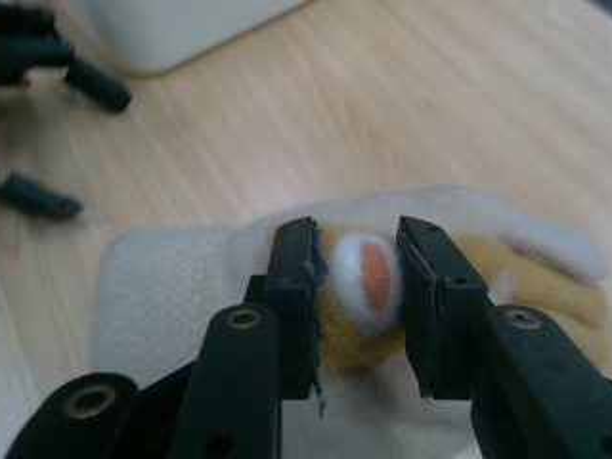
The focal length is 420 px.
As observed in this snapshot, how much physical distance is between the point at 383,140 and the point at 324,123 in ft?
0.14

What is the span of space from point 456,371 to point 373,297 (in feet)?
0.09

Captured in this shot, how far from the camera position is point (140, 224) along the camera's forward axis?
260 mm

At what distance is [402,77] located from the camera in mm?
321

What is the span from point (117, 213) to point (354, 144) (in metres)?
0.16

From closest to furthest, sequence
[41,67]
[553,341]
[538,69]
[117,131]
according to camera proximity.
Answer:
1. [553,341]
2. [41,67]
3. [117,131]
4. [538,69]

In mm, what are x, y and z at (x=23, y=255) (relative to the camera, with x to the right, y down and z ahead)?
(-166, 15, 249)

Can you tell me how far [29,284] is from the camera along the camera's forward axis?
241mm

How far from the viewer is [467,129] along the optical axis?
297 mm

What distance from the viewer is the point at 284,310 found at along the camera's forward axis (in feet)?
0.27

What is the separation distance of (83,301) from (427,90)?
0.899 ft

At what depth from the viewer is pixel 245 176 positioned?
276 mm

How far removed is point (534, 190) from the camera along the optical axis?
272 millimetres

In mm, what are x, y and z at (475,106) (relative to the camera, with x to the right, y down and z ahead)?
(128, -93, 308)

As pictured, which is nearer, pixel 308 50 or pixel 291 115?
pixel 291 115

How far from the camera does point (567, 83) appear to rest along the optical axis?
1.053ft

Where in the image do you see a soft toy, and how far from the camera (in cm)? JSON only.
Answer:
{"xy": [366, 287], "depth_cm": 10.3}

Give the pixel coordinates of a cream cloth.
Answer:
(155,287)
